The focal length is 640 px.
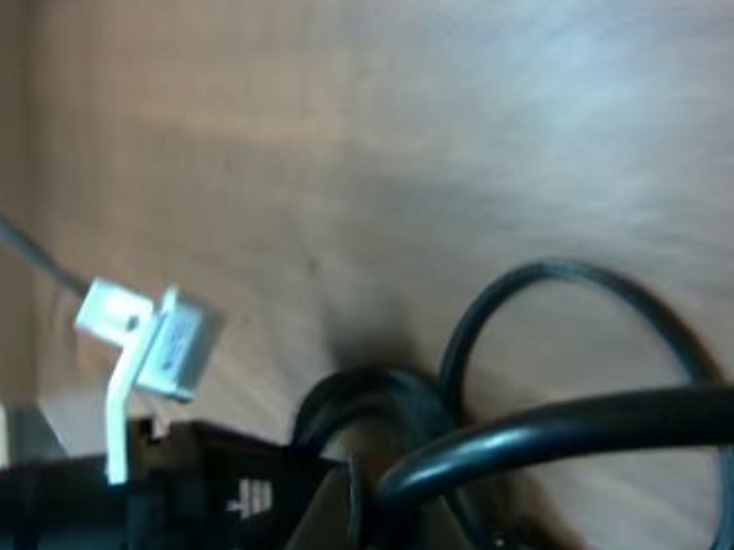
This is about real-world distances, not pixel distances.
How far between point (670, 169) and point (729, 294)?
38 mm

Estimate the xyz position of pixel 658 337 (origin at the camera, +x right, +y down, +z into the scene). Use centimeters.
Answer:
(8.5, 1.8, 18.3)

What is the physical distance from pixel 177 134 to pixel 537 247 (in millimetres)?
296

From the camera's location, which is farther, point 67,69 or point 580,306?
point 67,69

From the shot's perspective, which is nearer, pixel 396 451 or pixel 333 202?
pixel 396 451

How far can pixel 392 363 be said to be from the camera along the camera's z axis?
0.27 meters

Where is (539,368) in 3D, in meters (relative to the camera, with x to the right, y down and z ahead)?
(0.059, 0.032, 0.217)

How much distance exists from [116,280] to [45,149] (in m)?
0.25

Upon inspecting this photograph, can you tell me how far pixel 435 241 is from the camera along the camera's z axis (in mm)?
250

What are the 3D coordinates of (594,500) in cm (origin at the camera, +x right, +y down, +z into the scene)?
(7.4, 7.3, 20.4)

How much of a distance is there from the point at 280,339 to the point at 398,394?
0.11m

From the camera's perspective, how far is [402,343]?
0.27 metres

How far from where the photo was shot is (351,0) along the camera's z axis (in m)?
0.28

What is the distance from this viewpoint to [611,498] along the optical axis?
19.9 centimetres

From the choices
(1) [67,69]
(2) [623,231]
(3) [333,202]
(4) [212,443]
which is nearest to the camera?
(2) [623,231]

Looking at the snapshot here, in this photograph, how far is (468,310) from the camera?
0.773ft

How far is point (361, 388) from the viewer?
0.27m

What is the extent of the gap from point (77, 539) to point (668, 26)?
254 mm

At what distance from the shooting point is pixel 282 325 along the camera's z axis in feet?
1.13

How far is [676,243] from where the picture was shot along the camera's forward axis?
176 mm

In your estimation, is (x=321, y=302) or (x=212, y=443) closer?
(x=212, y=443)

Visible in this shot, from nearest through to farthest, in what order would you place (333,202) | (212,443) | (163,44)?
(212,443), (333,202), (163,44)

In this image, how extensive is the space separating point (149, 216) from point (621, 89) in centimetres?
38.0
